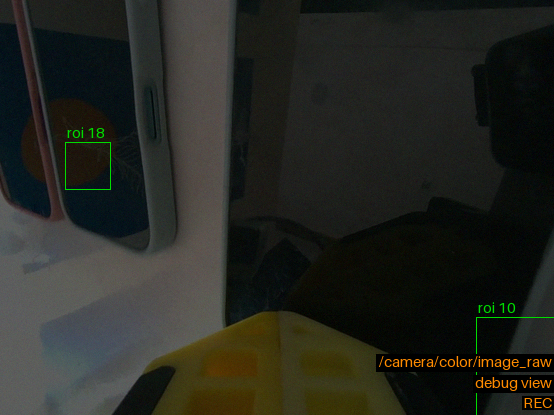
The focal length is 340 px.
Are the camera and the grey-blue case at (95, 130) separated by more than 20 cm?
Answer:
no
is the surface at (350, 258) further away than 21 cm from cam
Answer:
no
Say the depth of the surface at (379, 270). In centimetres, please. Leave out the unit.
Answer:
8.0
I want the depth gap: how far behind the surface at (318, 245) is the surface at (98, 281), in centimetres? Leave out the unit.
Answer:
8.9
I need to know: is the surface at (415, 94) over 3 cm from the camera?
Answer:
yes
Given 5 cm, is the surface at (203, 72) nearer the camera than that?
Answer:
no
